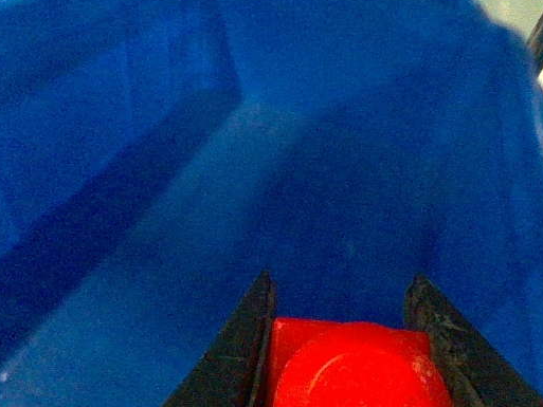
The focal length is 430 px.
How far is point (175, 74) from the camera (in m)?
0.451
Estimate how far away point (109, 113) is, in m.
0.366
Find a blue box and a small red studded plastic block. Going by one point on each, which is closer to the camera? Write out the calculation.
Blue box: at (186, 119), depth ≈ 46.5 cm
Small red studded plastic block: at (340, 376), depth ≈ 6.8 cm
Depths: 6.8 < 46.5
Closer to the camera: small red studded plastic block
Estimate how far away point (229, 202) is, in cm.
39.1
